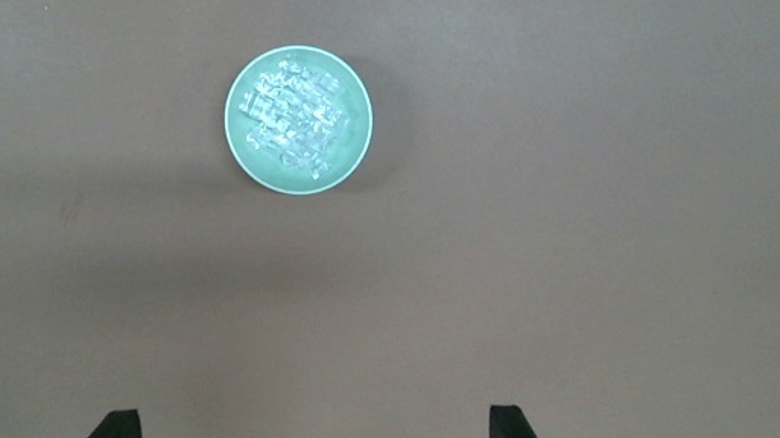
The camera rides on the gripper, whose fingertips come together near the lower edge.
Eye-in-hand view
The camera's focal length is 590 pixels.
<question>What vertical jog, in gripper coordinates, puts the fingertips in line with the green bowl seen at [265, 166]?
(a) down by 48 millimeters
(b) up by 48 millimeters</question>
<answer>b</answer>
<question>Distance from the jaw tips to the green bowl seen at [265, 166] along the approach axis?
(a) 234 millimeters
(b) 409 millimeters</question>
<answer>b</answer>
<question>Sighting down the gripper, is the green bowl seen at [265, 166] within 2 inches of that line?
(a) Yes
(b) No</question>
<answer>b</answer>
